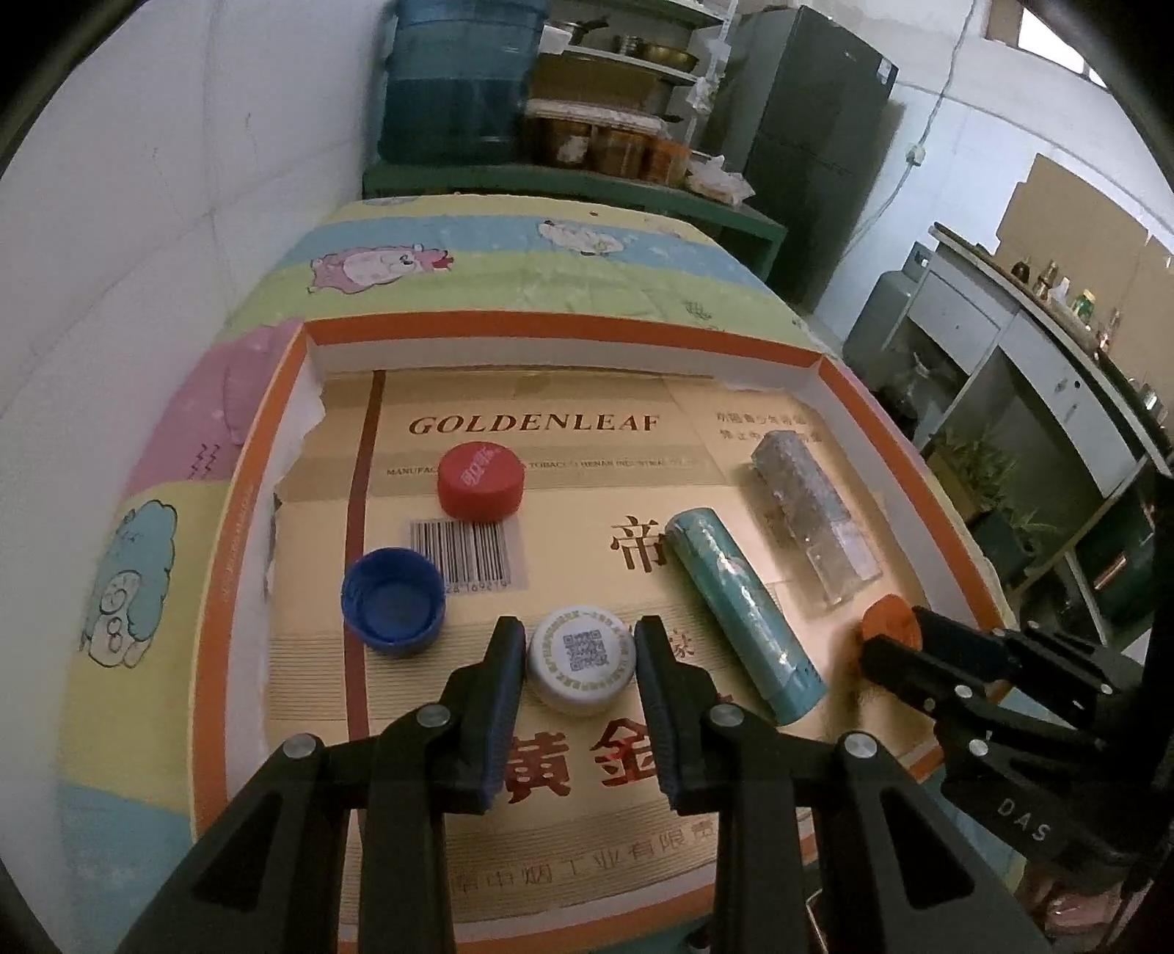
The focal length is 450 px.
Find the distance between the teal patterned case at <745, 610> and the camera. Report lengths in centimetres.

Estimated at 13.9 centimetres.

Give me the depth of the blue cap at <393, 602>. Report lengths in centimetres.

The blue cap at <393, 602> sits about 12.1 centimetres away.

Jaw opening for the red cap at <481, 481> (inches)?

Best guess: 1.1 inches.

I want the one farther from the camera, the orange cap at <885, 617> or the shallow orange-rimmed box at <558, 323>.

The shallow orange-rimmed box, I'd say.

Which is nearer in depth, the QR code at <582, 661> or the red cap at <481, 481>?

The QR code is closest.

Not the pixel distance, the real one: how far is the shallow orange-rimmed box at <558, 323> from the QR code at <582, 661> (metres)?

Around 0.159 metres.

